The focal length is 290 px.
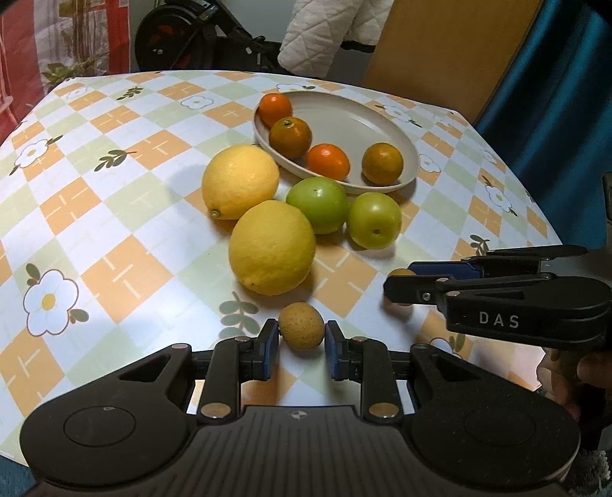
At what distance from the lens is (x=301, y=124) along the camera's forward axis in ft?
0.819

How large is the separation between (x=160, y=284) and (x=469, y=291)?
0.631 feet

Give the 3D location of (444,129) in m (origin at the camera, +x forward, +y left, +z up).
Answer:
(0.450, -0.273, 0.246)

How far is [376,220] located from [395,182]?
10.1cm

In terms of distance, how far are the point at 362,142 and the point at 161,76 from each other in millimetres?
348

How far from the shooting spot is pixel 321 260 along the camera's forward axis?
226mm

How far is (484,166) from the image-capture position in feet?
1.340

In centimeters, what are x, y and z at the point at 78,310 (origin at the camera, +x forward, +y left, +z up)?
(15.7, 15.7, -3.6)

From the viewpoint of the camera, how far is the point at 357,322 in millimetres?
202

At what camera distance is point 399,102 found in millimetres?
467

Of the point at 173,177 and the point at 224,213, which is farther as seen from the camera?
the point at 173,177

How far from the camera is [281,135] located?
24.8 cm

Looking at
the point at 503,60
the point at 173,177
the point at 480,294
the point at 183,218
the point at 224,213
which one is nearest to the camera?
the point at 480,294

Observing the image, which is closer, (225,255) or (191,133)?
(225,255)

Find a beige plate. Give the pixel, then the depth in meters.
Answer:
[344,118], 0.350 meters

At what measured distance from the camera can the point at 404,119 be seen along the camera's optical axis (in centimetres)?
42.3

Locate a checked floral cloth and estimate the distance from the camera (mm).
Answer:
[114,268], 181 mm

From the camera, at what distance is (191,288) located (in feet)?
0.618

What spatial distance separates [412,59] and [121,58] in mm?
981
